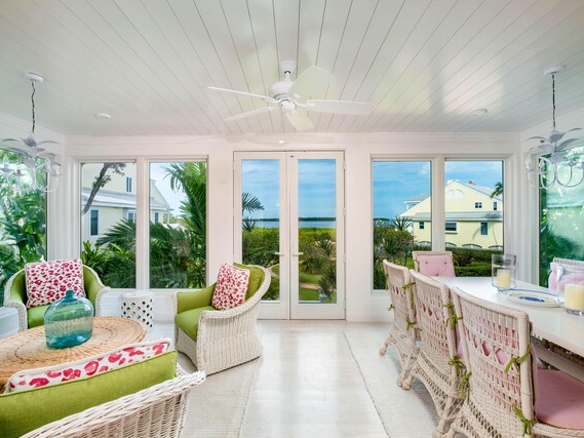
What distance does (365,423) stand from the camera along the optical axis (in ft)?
5.98

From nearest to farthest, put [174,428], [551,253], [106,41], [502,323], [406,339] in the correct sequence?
[174,428] → [502,323] → [106,41] → [406,339] → [551,253]

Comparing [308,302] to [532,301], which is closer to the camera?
[532,301]

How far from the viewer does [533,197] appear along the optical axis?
3.55m

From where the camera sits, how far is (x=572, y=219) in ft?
10.3

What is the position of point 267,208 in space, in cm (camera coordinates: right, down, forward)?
(-34, -14, 375)

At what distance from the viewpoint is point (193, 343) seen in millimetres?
2464

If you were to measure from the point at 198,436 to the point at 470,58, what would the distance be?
3066 millimetres

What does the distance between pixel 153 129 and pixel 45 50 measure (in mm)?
1630

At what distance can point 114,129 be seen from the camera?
3.44 m

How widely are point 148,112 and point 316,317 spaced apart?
3.17 m

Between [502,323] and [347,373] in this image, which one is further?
[347,373]

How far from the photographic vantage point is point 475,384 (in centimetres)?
147

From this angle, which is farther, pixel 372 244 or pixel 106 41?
pixel 372 244

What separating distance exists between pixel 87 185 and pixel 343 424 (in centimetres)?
418

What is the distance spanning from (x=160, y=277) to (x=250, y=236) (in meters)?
1.39

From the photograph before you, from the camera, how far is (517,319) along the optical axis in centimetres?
112

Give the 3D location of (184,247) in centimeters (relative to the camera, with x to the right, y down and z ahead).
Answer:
(-151, 40, 385)

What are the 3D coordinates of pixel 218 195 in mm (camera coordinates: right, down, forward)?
(-996, -319, 3702)

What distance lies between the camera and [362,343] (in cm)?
298

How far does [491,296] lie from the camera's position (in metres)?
2.13

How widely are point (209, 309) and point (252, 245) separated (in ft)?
3.98

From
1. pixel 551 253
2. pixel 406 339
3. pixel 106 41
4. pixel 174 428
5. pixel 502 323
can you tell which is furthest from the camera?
pixel 551 253
